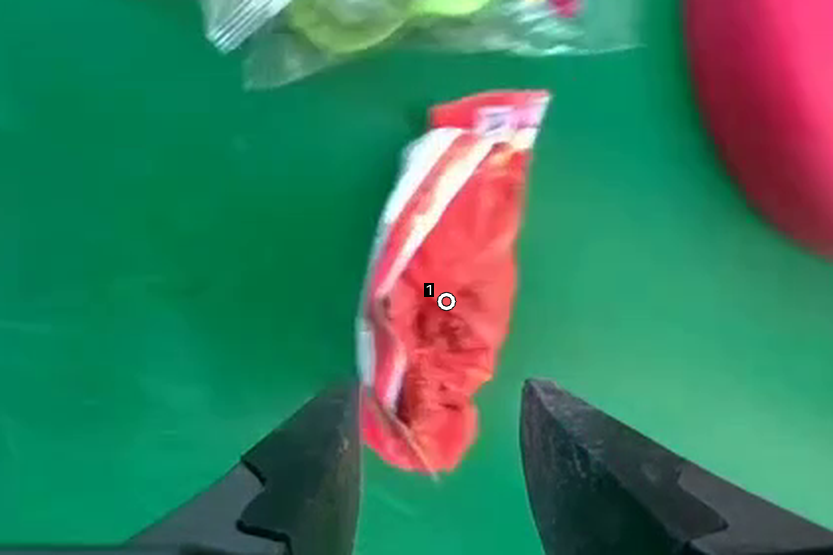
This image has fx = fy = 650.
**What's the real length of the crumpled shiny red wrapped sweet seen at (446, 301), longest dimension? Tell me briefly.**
Roughly 77 millimetres at its longest.

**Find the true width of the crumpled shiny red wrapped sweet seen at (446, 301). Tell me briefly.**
roughly 29 millimetres

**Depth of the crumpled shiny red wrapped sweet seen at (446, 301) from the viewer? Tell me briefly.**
Roughly 126 millimetres from the viewpoint.

